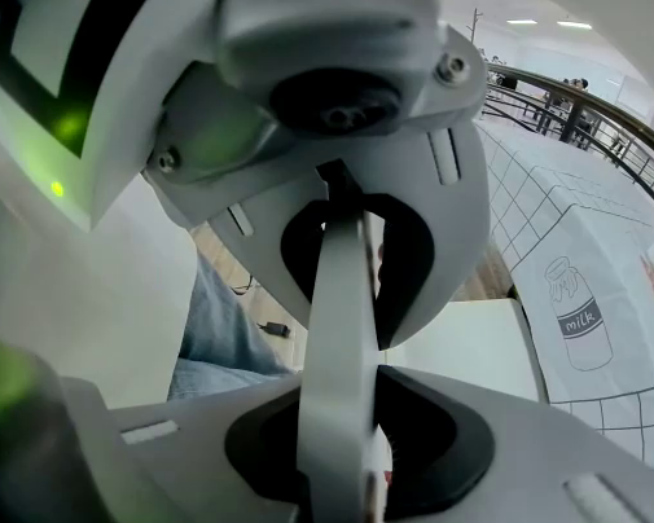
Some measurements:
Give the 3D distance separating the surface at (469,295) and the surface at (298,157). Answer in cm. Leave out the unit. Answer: 108.5
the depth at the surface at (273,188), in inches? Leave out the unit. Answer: 2.9
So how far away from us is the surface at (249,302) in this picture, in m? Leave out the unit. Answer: 1.067
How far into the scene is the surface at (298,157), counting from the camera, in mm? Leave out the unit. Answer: 62
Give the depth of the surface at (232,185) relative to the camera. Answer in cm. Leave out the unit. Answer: 7.1
